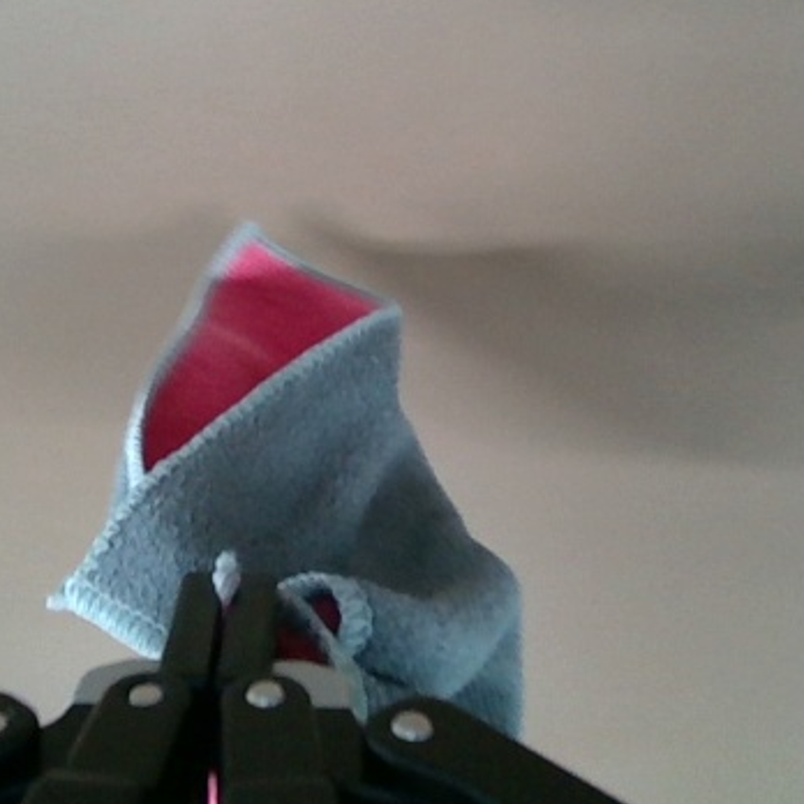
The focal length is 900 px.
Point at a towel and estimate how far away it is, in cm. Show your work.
Pixel: (273, 458)
Endpoints: (131, 411), (513, 576)
Size in the image = √((513 − 131)² + (576 − 411)²) = 416 px
True size ≈ 9.1 cm
Depth = focal length × true size ÷ size in the image = 900 × 9.1 ÷ 416 = 19.7 cm
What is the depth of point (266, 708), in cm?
11.4
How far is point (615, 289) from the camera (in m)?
0.35
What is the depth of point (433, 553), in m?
0.20
